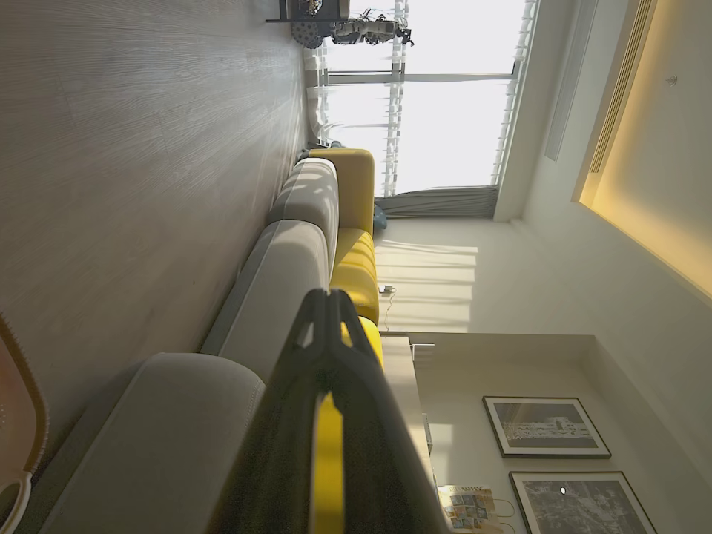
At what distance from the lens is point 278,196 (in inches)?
82.57

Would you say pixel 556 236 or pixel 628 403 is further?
pixel 556 236

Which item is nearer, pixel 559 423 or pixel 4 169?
pixel 4 169

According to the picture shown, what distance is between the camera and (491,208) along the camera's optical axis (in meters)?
4.47

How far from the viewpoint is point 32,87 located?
0.51 metres

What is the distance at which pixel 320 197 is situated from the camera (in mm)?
2113

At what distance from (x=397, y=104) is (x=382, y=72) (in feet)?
1.16

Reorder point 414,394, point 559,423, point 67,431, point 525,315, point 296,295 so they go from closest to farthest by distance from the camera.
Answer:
1. point 67,431
2. point 296,295
3. point 414,394
4. point 559,423
5. point 525,315

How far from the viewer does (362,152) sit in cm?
309.7

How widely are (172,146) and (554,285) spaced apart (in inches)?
136.12

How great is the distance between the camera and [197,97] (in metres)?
1.10

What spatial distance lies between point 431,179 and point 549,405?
2588mm

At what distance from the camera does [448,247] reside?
377.1cm

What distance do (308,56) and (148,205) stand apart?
120.80 inches

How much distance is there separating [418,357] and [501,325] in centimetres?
69.0

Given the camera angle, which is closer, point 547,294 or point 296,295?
point 296,295

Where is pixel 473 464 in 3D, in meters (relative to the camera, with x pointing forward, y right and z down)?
(2.274, 0.714, 1.206)

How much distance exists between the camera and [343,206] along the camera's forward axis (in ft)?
10.28

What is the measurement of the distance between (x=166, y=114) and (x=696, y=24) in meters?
3.50

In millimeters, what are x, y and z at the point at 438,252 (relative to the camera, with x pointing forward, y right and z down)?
(3654, 812, -145)

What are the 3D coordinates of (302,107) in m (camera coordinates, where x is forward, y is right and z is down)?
(3.234, -0.489, -1.443)

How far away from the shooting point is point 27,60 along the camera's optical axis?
500 millimetres

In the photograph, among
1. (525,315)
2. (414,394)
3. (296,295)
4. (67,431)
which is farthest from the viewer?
(525,315)
